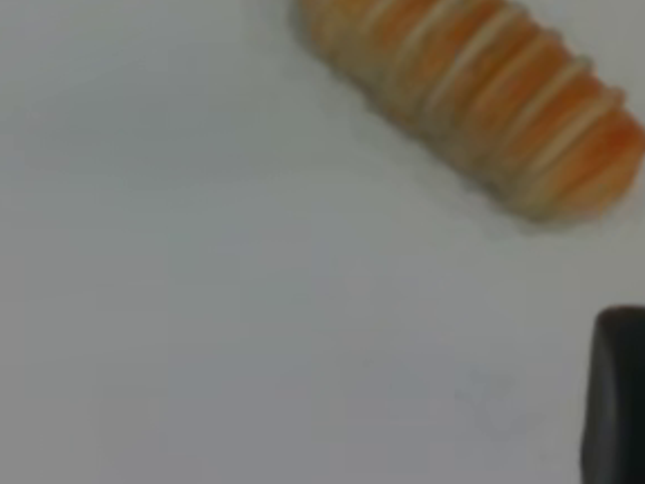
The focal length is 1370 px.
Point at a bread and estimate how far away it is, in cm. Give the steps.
Position in the image: (404, 19)
Edge pixels: (415, 135), (520, 7)
Size in pixels = sqrt((520 - 415)^2 + (135 - 7)^2) = 166 px
True size: about 6.1 cm
Distance from the camera = focal length * true size / size in pixels = 1370 * 6.1 / 166 = 50.3 cm
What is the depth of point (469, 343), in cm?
48.4
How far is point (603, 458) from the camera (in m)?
0.112
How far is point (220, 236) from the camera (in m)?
0.492
